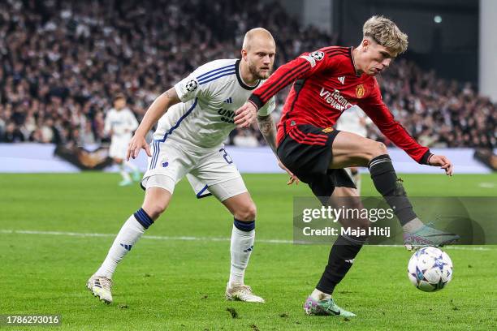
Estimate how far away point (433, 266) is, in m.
12.04
